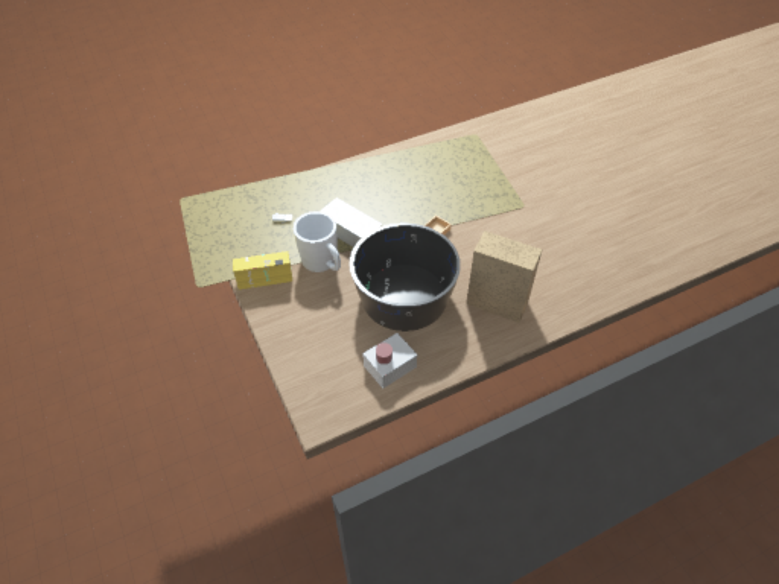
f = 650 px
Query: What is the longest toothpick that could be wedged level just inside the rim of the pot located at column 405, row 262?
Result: 6 inches.
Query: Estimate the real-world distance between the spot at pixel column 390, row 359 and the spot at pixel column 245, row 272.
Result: 11 inches.
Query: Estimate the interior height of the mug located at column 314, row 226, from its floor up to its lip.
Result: 3 inches.
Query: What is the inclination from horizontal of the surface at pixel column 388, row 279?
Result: 0°.
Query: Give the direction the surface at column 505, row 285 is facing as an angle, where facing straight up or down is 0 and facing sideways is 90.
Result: 90°.
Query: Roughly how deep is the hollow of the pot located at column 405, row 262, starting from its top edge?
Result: 3 inches.
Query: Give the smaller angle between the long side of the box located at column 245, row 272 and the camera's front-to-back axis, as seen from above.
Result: 79°.
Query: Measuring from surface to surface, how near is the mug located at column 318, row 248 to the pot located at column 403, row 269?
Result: 1 inch.
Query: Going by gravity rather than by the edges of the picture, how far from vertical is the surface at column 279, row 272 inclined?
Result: 1°.
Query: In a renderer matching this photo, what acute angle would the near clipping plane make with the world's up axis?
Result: 51°.
